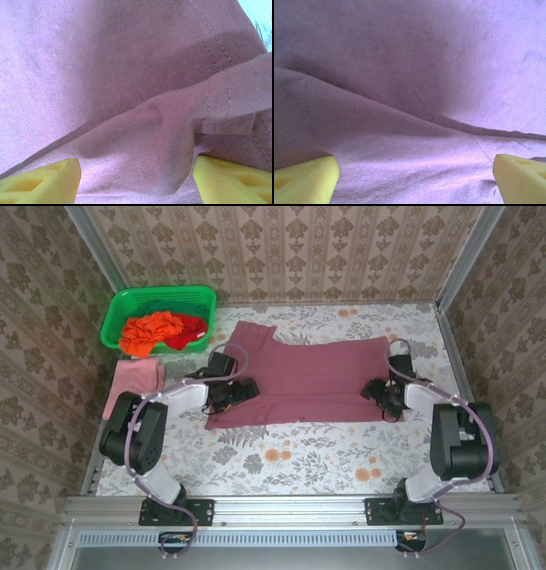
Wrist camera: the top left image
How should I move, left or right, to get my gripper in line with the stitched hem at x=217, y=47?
Right
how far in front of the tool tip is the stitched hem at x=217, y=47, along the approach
Approx. 0.5 in
